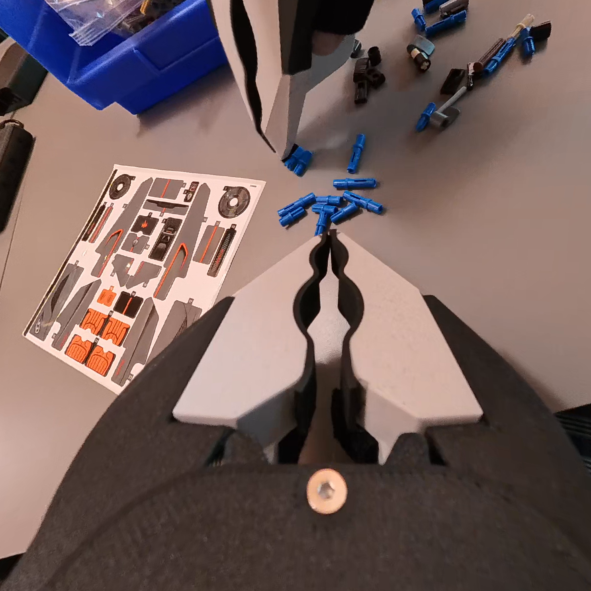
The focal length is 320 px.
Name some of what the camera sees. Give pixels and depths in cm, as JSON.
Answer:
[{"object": "black knit cuff", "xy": [346, 0], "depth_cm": 12.4}]

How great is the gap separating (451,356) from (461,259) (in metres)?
0.081

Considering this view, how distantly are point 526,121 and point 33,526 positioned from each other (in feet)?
1.106

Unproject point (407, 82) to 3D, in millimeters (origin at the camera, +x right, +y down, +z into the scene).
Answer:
(68, -130, 178)

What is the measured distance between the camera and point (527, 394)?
0.211ft

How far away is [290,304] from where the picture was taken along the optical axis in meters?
0.093

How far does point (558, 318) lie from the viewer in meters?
0.115

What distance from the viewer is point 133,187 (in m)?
0.267

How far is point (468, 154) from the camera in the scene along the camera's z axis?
0.489 ft

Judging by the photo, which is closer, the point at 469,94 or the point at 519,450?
the point at 519,450

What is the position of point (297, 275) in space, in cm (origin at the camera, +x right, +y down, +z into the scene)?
(0.1, -0.7, 10.4)

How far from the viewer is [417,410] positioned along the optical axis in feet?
0.211

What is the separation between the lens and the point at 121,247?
0.250m

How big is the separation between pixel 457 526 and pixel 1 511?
273 millimetres

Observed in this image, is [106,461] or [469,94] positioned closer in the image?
[106,461]

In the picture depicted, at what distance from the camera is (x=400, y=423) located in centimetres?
6.5

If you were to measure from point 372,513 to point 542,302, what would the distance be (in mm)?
116

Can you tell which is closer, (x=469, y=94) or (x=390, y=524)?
(x=390, y=524)
